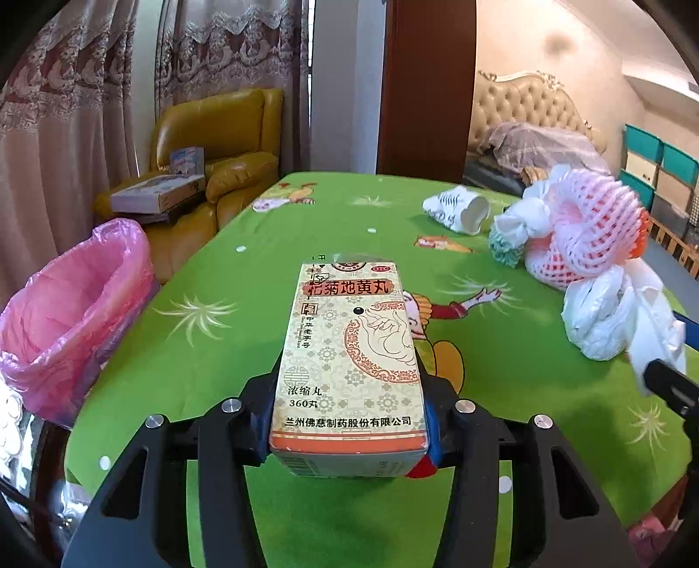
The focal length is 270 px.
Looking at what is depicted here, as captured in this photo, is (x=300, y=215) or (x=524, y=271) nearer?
(x=524, y=271)

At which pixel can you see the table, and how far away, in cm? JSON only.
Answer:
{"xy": [227, 271], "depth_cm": 23.3}

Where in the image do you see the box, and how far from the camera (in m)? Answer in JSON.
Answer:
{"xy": [350, 358], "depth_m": 0.098}

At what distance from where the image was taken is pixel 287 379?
9.1 centimetres

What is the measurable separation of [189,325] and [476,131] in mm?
2099

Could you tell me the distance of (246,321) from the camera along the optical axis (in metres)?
0.184

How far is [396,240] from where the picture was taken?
0.284 metres

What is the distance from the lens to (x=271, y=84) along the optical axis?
4.170 feet

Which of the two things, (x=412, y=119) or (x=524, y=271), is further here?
(x=412, y=119)

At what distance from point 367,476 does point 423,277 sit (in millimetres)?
174

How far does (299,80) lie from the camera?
49.60 inches

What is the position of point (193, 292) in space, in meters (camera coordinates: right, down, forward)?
(-0.139, 0.003, 0.207)

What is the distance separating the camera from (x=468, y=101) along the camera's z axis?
61.1 centimetres

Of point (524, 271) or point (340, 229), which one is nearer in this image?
point (524, 271)

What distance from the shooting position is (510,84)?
4.462ft

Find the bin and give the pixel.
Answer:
(74, 323)

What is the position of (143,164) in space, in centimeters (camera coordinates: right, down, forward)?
(-126.1, -75.4, 113.8)

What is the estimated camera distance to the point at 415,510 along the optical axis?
90 millimetres

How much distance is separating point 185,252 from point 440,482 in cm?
100.4

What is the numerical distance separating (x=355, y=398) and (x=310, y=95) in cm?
161.4
